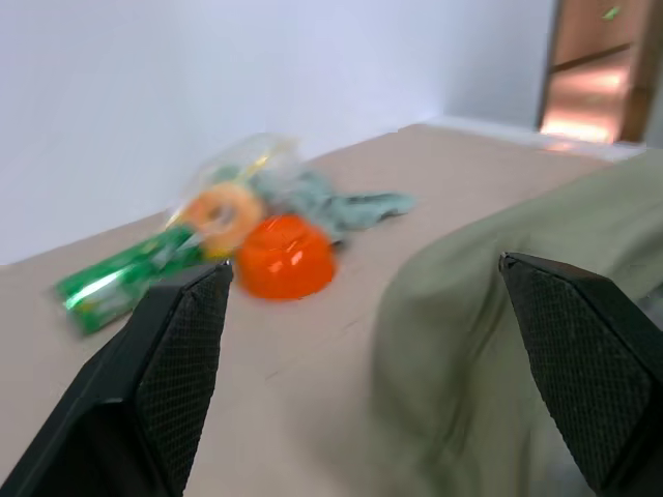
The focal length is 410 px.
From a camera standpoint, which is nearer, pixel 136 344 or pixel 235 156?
pixel 136 344

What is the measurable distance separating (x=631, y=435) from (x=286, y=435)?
0.239m

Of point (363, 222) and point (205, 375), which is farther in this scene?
point (363, 222)

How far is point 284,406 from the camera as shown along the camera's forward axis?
28.8 cm

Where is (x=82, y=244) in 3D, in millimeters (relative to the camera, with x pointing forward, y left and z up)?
(532, 330, 6)

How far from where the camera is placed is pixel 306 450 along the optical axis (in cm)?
25.7

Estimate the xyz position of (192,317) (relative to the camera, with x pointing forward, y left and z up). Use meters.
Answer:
(0.077, 0.026, -0.013)

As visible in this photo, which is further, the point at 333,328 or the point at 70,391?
the point at 333,328

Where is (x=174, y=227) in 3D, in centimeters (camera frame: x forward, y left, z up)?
(42.7, 16.6, 2.4)

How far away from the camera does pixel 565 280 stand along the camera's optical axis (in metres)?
0.078

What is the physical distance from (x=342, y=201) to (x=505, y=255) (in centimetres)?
39.3

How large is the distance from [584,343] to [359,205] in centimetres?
43.5

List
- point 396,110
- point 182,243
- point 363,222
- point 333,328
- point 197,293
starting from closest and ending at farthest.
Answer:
point 197,293
point 333,328
point 182,243
point 363,222
point 396,110

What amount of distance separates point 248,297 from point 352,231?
0.153 meters

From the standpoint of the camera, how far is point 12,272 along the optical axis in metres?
0.488

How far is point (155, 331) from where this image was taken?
6.6 cm

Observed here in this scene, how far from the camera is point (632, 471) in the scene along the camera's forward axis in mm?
63

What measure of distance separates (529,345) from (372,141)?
2.436 feet

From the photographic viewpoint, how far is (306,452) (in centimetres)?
25.5

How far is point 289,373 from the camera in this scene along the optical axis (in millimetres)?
314

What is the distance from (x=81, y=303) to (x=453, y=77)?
0.831 meters

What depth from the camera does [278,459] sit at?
254 mm

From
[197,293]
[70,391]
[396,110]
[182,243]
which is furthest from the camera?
[396,110]
